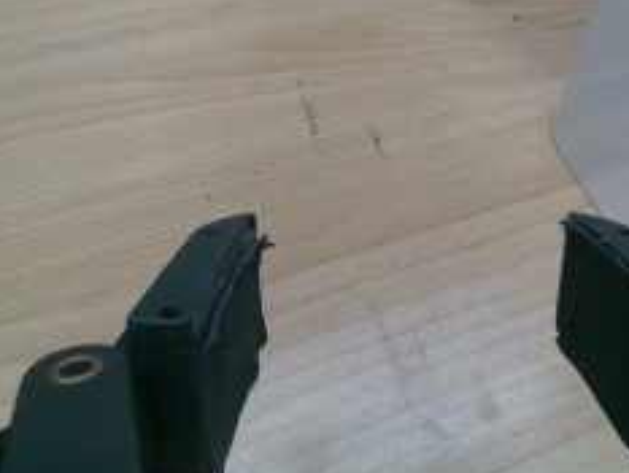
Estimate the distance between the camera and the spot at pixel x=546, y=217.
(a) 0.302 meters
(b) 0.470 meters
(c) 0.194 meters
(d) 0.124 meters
c

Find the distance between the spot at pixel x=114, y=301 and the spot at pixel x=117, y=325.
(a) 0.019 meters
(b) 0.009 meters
b

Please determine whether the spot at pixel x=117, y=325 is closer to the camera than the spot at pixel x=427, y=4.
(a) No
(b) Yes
b

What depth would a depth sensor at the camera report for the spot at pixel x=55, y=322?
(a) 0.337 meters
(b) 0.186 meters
b

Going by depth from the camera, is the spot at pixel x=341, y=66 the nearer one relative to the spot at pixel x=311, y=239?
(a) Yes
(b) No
b

